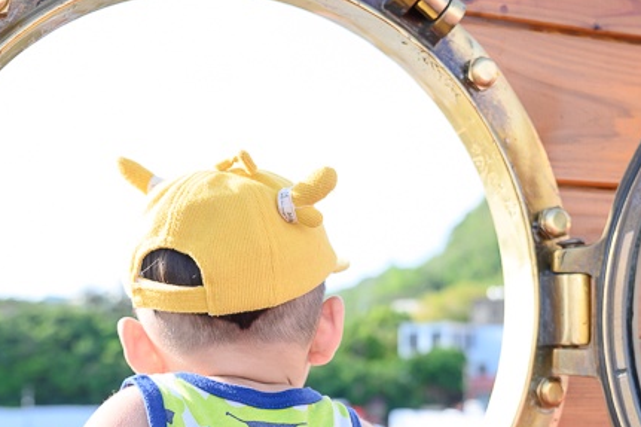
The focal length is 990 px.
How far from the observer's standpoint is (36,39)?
3.28 feet

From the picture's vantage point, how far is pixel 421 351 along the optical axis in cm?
1332

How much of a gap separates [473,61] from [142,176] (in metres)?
0.39

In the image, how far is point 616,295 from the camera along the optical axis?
98 cm

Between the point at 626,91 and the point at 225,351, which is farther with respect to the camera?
the point at 626,91

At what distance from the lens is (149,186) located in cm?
102

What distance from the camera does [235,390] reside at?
91 centimetres

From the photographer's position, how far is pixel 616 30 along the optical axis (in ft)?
4.08

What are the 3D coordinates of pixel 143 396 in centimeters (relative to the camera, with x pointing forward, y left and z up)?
(88, 16, -16)

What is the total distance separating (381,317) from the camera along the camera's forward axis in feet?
43.6

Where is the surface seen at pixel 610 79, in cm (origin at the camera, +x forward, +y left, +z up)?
(123, -36, 16)

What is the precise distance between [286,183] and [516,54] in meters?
0.35

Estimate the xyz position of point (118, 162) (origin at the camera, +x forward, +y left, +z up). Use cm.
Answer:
(104, 21, 5)

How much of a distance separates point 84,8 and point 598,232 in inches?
25.2

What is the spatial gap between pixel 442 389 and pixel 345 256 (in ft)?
39.7

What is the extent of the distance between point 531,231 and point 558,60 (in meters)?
0.23

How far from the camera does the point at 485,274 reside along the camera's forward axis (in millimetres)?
18775

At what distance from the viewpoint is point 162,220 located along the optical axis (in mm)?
919

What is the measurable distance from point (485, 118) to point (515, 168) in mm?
68
